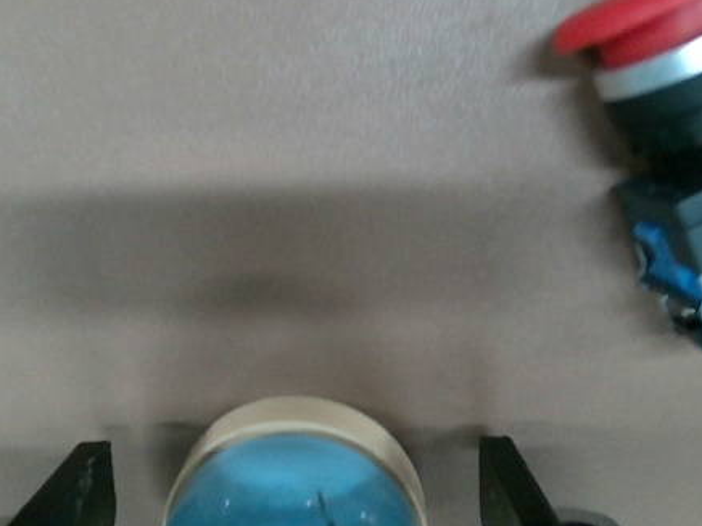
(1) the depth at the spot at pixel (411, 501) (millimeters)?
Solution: about 140 millimeters
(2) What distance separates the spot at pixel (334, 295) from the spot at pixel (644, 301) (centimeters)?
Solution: about 7.1 centimeters
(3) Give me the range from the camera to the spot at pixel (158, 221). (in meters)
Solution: about 0.144 meters
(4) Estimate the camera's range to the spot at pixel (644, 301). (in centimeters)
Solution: about 14.5 centimeters
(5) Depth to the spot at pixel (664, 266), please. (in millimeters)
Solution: about 126 millimeters
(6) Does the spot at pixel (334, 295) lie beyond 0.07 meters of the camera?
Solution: yes
